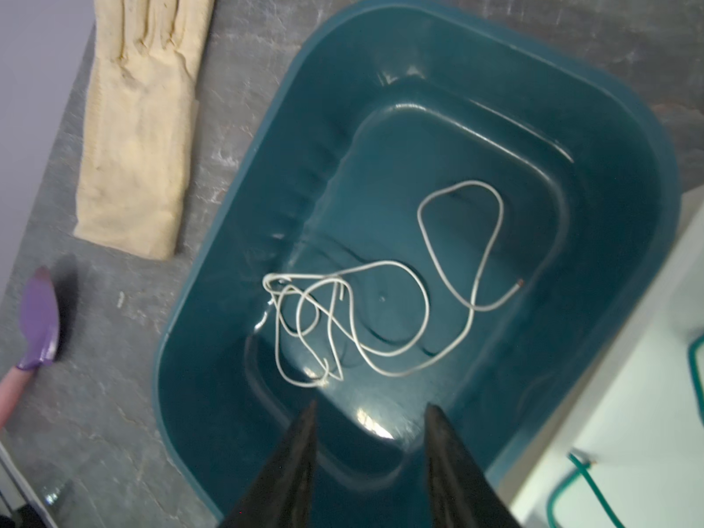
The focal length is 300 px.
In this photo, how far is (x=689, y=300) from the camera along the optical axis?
0.13 m

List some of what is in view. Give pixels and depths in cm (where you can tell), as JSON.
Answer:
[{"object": "loose white cable", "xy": [423, 308]}, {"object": "teal bin", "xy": [618, 192], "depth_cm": 10.7}]

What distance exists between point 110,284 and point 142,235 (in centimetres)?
7.1

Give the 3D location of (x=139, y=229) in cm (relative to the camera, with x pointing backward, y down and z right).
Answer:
(-26.2, -2.8, -18.0)

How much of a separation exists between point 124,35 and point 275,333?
0.28 m

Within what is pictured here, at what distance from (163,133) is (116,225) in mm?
91

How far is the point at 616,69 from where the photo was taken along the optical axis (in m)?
0.14

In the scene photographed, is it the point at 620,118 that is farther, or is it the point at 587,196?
the point at 587,196

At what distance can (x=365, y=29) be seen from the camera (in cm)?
13.1

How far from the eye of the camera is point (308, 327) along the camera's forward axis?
0.21 meters

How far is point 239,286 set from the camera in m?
0.19

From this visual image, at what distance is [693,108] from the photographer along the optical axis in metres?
0.13

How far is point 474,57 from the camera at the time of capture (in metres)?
0.12

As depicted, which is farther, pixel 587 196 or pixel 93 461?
pixel 93 461

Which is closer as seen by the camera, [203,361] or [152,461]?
[203,361]

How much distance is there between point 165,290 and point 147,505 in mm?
178

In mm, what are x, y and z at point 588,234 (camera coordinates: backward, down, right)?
(-128, -13, 108)

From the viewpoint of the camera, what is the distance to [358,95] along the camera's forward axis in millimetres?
166
